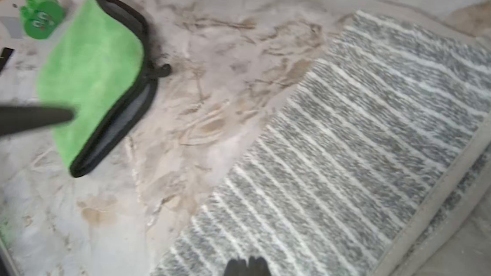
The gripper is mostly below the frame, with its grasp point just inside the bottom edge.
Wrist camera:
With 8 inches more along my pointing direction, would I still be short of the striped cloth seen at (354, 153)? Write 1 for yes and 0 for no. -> 0
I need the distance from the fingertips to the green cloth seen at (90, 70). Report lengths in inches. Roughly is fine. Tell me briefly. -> About 13 inches.
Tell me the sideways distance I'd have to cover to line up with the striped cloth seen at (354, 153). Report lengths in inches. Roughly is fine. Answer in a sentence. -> That's 3 inches right.
